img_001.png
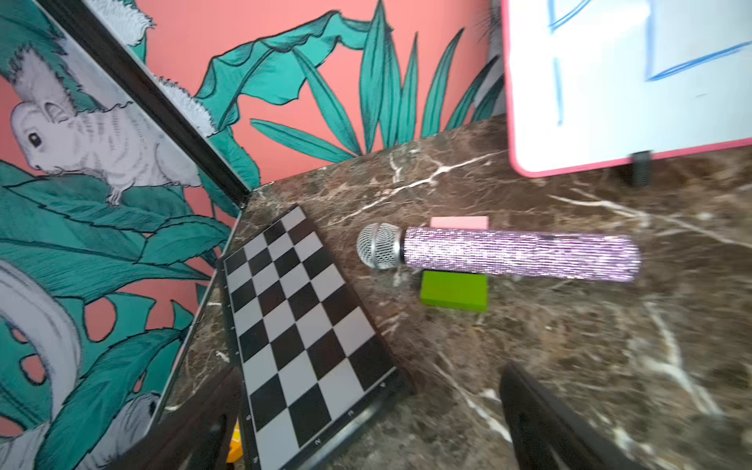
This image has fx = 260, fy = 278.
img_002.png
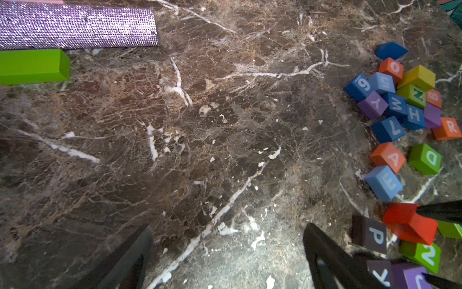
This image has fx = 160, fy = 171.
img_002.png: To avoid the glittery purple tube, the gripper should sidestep right.
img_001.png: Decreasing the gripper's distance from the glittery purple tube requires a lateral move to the right.
